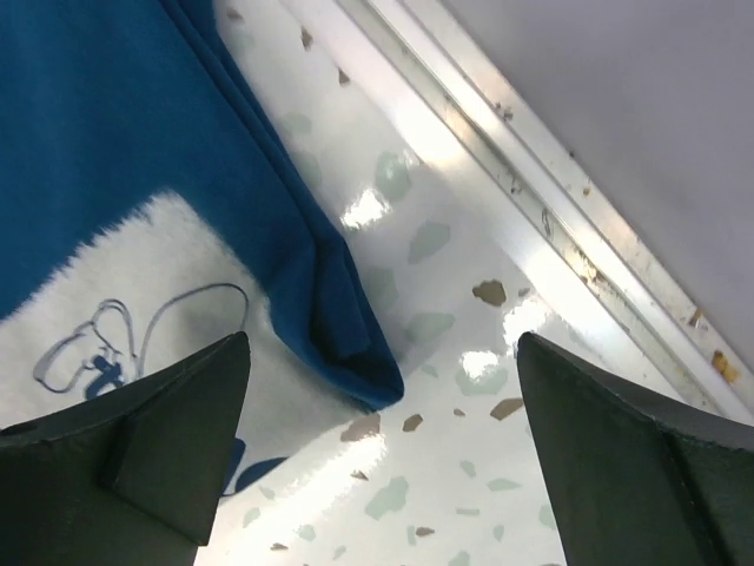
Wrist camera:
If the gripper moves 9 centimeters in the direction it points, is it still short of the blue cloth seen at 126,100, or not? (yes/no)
No.
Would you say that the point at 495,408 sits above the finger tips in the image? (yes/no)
No.
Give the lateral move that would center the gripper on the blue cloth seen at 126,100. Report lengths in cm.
Left: 9.0 centimeters.
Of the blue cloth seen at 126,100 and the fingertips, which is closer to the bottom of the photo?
The fingertips.
